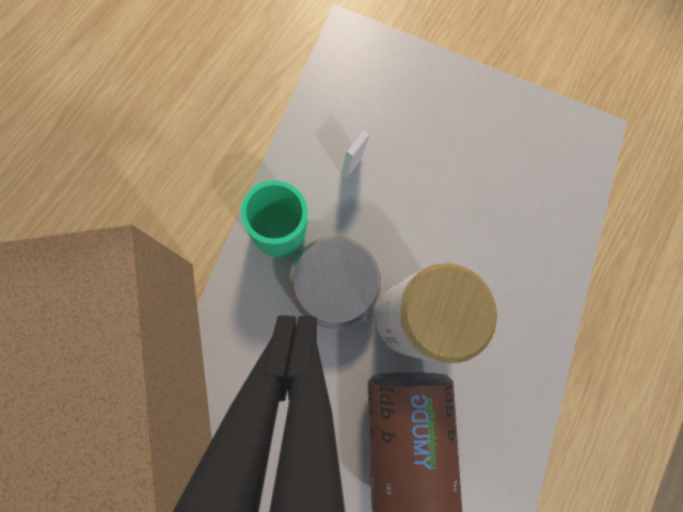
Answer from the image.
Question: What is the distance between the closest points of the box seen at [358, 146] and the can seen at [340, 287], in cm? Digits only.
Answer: 7.1

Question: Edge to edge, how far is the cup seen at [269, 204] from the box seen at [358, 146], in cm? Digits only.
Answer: 6.1

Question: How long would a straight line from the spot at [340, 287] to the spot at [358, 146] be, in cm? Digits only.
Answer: 13.1

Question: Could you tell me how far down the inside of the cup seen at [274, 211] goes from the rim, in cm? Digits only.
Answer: 6.2

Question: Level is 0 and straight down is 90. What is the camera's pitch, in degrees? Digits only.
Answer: 78

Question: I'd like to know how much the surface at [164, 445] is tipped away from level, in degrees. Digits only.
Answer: 90

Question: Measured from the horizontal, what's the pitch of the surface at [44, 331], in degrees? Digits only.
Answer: 0

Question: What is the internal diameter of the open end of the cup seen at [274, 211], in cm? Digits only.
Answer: 4.7

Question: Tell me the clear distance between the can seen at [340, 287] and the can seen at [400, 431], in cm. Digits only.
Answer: 4.8

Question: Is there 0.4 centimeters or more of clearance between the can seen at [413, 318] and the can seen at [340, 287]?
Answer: yes

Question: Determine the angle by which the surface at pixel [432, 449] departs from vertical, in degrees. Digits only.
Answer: 80

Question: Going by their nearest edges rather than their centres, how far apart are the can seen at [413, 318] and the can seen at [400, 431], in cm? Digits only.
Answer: 1.4

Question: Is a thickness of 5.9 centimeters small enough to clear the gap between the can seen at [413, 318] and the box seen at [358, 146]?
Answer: yes

